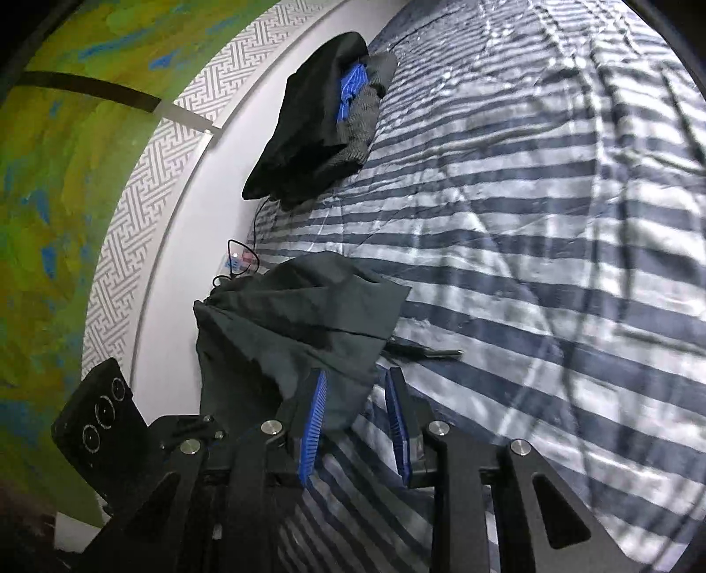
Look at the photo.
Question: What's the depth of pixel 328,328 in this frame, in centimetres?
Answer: 17.1

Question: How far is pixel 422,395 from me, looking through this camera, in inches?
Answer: 5.1

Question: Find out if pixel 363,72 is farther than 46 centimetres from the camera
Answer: No.

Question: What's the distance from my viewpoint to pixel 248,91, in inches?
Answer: 20.0

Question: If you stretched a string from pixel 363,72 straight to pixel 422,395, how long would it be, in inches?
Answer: 14.8

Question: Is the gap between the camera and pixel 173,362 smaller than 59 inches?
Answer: Yes.

